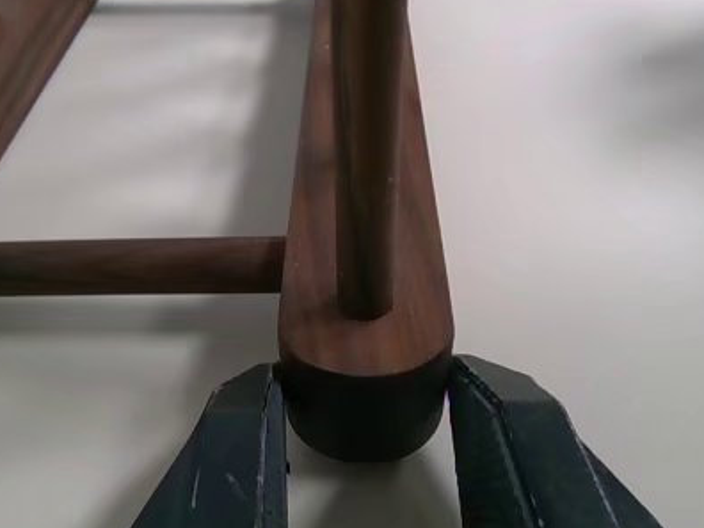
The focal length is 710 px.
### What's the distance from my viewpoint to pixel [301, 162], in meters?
Estimated at 0.123 meters.

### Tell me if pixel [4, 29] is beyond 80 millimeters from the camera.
yes

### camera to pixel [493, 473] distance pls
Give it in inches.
I'd estimate 2.9 inches.

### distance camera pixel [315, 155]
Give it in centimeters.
12.4 centimeters, roughly.

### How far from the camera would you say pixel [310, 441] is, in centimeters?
I'd say 10.3 centimeters.

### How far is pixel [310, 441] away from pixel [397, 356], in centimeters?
Estimated: 2.2 centimeters.

